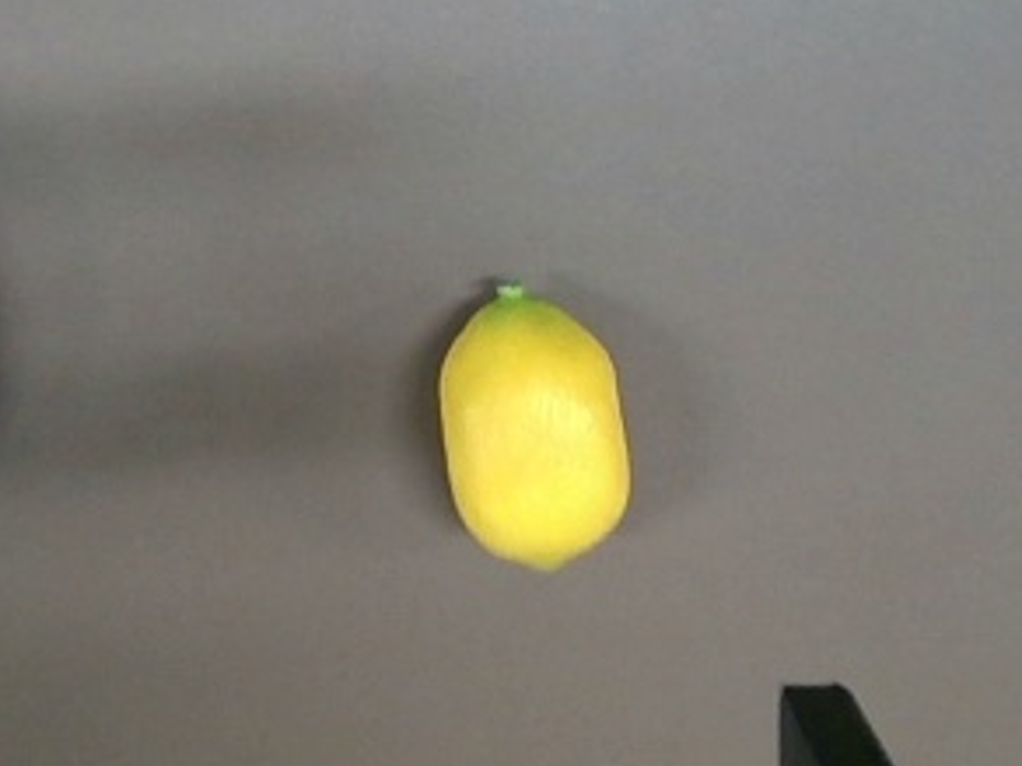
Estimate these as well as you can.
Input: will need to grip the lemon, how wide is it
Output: approx. 55 millimeters
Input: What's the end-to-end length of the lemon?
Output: approx. 93 millimeters
